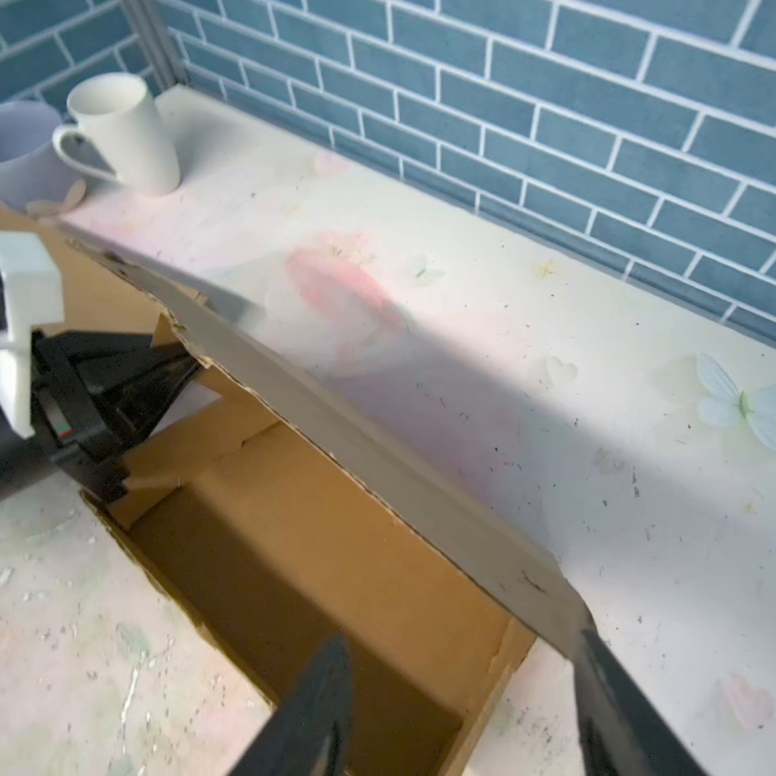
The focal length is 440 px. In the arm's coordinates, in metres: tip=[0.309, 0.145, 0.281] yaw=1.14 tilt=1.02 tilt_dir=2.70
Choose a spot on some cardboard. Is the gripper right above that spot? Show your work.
Cardboard: pixel (282, 518)
Where the gripper would land: (439, 682)
Gap right in the image ≈ -0.133 m
Gap up in the image ≈ 0.110 m
Image right, in the arm's axes = (cos(yaw), sin(yaw)) = (cos(1.14), sin(1.14)) = (0.418, 0.909)
Image up, in the arm's axes = (-sin(yaw), cos(yaw)) = (-0.909, 0.418)
Move = gap right × image right + gap up × image up = -0.133 × (0.418, 0.909) + 0.110 × (-0.909, 0.418) = (-0.156, -0.075) m
Target = tip + move = (0.309, 0.145) + (-0.156, -0.075) = (0.153, 0.070) m
Distance to move = √((-0.156)² + (-0.075)²) = 0.173 m
Lined up (within 0.02 m)? 0.173 ≥ 0.02, so no
